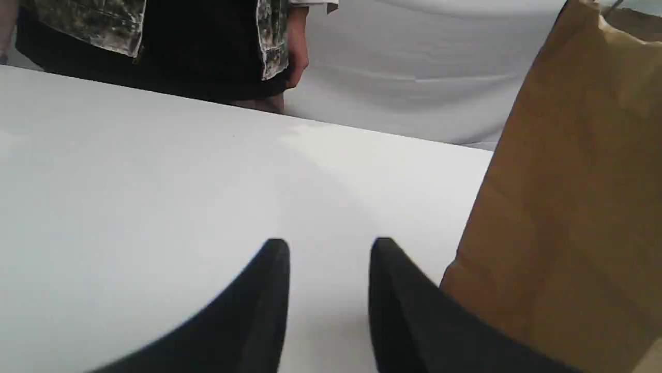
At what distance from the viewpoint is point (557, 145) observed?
0.826 ft

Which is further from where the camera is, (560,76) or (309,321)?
(309,321)

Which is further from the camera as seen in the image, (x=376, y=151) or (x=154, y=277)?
(x=376, y=151)

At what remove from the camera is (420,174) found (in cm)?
63.7

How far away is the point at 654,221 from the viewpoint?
0.685 ft

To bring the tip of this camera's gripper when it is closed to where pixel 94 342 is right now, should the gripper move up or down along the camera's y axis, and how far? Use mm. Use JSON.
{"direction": "down", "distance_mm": 90}

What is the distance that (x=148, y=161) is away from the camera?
1.667 feet

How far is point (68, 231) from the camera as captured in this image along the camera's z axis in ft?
1.273

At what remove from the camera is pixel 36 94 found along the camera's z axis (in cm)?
57.9

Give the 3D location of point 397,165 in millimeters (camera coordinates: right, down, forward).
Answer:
(101, 8, 646)

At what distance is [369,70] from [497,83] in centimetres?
37.2

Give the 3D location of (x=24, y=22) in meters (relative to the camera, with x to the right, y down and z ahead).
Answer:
(-0.414, -0.188, 0.644)

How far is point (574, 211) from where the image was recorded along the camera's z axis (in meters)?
0.245

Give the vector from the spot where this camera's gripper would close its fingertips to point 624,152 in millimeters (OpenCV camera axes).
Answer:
(137, -33, 97)

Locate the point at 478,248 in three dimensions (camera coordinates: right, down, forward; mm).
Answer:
(102, 60, 313)

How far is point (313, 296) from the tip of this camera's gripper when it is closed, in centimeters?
28.0

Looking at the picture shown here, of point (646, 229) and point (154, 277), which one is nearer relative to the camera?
point (646, 229)

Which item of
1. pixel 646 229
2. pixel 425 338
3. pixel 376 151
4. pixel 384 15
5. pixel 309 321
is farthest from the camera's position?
pixel 384 15

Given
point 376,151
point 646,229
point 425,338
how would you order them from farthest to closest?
point 376,151 > point 646,229 > point 425,338

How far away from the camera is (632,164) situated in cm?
21.6

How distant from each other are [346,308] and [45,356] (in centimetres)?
21.3

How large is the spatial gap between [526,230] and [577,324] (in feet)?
0.181

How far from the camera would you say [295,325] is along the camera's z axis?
0.358m

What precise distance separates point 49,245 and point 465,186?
19.25 inches

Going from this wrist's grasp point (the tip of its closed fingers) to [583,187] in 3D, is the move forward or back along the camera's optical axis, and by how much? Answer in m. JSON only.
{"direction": "forward", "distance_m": 0.117}

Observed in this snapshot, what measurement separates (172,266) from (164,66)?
0.416 meters

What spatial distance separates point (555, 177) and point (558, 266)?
49mm
